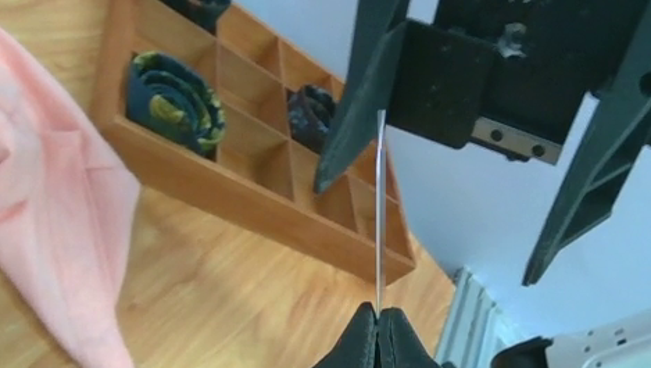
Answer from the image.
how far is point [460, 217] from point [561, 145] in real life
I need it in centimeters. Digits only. 58.2
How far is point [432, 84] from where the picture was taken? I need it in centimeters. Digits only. 26.6
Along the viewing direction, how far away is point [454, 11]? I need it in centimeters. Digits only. 25.6
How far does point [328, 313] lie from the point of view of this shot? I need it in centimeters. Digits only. 57.3
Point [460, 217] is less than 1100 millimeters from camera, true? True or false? True
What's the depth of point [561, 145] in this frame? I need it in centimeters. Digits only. 26.0
